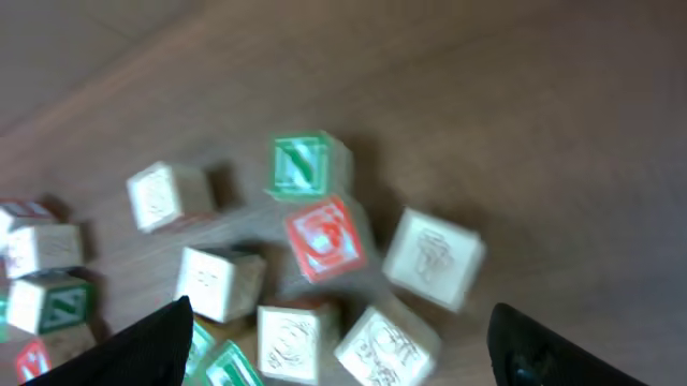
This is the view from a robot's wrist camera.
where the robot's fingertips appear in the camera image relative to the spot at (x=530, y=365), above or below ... Above.
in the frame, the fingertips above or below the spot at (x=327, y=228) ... Below.
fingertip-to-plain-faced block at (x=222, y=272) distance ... 3.9 inches.
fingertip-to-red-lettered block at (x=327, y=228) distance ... 2.6 inches.
